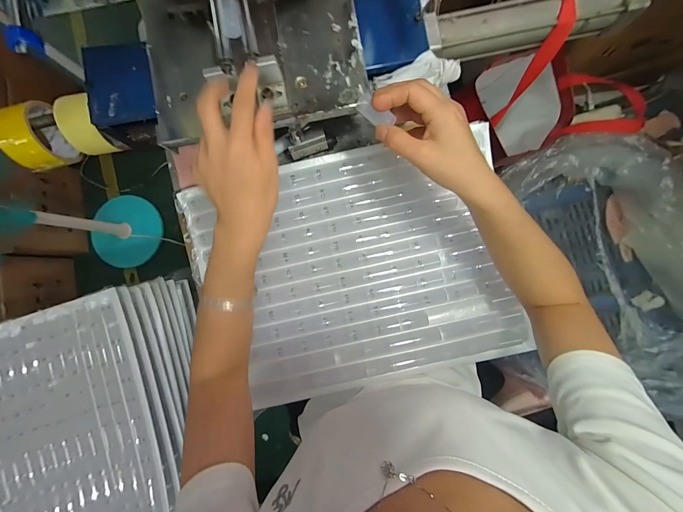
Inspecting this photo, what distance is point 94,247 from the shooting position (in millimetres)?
1109

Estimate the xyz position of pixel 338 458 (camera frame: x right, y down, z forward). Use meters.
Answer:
(-0.003, 0.161, 0.230)

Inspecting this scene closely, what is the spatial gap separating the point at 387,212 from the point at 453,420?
0.906 feet

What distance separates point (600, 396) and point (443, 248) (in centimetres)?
24.0

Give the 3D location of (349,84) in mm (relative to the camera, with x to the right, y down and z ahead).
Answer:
(10, -198, 334)

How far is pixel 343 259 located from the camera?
1.396ft

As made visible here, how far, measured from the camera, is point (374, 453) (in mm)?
227

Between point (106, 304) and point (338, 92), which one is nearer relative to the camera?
point (338, 92)

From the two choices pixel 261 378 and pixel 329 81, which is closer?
pixel 329 81

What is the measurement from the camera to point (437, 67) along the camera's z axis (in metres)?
0.357

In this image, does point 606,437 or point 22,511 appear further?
point 22,511

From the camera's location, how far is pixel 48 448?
54.3 cm

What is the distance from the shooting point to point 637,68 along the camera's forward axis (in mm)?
677

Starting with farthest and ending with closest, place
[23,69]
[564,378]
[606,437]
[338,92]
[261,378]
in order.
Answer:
1. [23,69]
2. [261,378]
3. [338,92]
4. [564,378]
5. [606,437]

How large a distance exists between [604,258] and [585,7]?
1.835 feet

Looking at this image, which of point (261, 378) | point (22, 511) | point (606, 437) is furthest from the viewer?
point (22, 511)

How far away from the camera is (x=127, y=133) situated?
407mm

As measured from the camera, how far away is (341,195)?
42.7cm

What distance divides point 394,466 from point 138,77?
513 mm

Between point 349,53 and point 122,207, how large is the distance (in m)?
1.135

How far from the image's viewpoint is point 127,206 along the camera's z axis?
110.3 cm

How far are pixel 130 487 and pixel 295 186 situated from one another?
63.8cm

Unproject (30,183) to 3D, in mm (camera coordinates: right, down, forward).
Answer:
(-1021, -237, 948)
